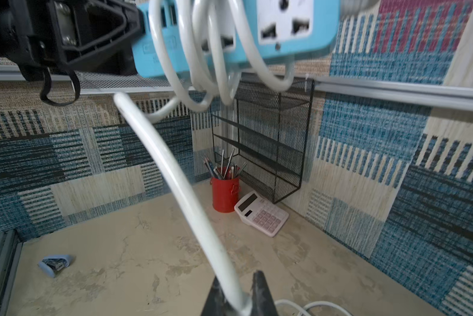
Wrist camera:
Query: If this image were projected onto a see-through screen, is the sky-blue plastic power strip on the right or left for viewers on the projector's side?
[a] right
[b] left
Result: a
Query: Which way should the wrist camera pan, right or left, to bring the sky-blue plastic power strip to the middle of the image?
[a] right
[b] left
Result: a
